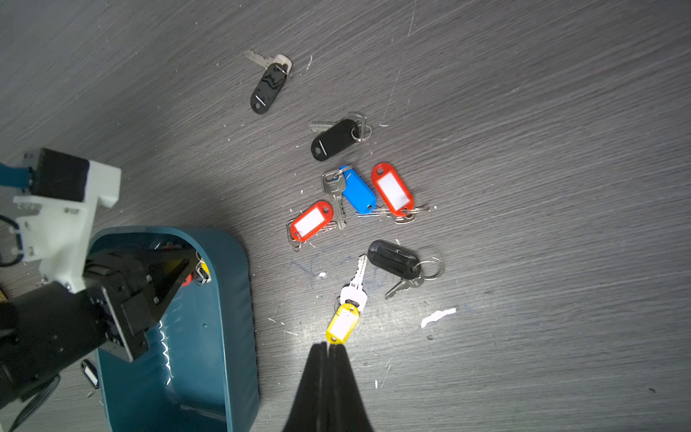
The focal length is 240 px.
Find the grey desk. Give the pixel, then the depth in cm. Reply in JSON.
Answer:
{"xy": [524, 150], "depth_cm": 18.9}

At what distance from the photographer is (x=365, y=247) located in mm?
233

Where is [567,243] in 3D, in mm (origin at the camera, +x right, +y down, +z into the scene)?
(181, 19, 187)

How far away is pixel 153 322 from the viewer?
0.657ft

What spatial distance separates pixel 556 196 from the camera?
7.32 inches

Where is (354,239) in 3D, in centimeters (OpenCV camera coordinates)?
(1.9, 2.1, 23.6)

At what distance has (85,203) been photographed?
0.567 ft

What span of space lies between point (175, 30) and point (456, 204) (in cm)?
34.0

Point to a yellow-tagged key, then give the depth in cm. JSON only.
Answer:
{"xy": [342, 323], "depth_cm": 24.2}

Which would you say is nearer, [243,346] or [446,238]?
[446,238]

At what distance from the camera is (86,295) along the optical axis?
7.09 inches

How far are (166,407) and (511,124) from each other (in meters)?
0.464

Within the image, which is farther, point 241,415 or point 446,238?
point 241,415

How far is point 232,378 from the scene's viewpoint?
0.218 metres

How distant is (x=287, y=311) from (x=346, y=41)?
25.6 centimetres

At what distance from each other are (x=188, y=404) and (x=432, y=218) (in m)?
0.365

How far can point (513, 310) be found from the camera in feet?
0.665

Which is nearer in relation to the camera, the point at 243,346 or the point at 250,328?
the point at 243,346

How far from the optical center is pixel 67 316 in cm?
16.5
